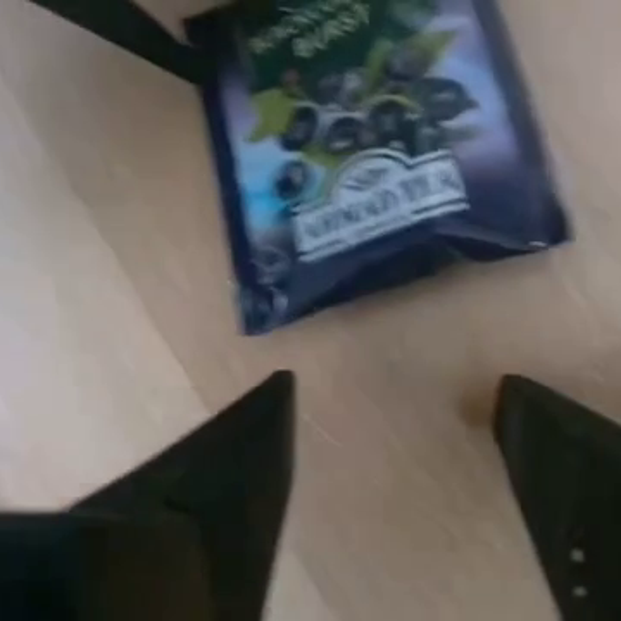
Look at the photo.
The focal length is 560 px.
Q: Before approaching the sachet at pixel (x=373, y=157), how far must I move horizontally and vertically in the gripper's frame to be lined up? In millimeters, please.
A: left by 7, up by 46
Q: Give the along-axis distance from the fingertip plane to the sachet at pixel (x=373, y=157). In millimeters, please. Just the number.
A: 8
